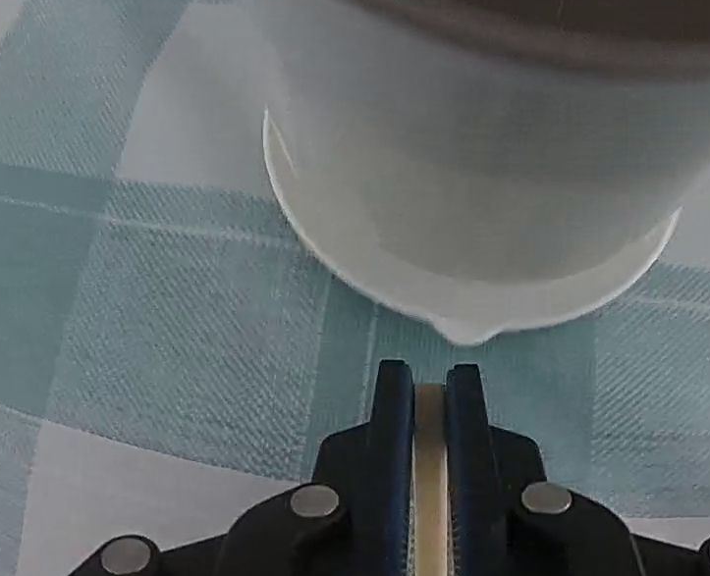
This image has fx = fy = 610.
I'd like the distance from the camera to the spot at column 548, row 517.
7.1 centimeters

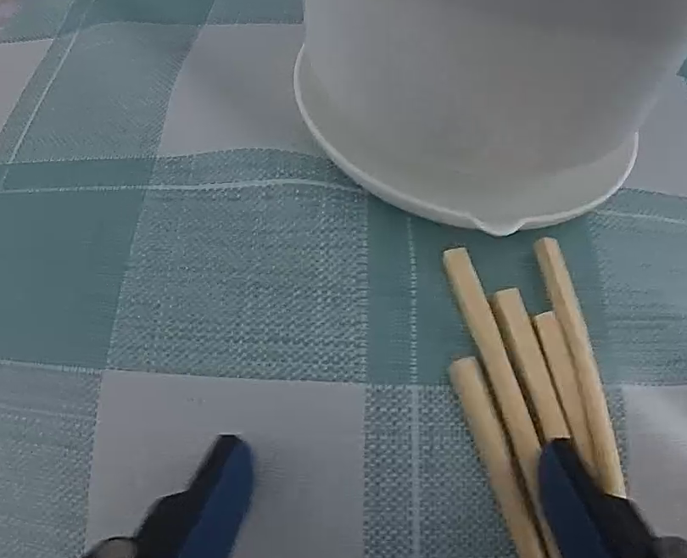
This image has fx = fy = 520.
I'd like the distance from the camera to the spot at column 630, row 466.
12.0 centimeters

